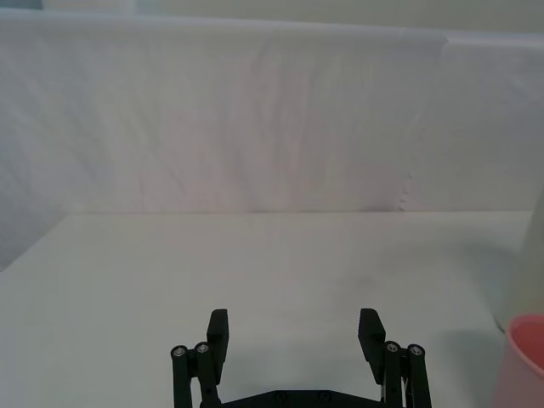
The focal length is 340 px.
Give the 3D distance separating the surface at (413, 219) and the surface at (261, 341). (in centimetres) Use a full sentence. From the surface at (413, 219) to the surface at (261, 341) it is 38.3 centimetres.
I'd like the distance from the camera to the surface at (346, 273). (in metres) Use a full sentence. The surface at (346, 273) has a depth from the camera of 0.443 metres.
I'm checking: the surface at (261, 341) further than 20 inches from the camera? no
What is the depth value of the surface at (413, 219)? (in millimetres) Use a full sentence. The surface at (413, 219) has a depth from the camera of 595 millimetres.
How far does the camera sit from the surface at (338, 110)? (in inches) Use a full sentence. Looking through the camera, the surface at (338, 110) is about 20.8 inches away.
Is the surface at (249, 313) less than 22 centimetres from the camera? no
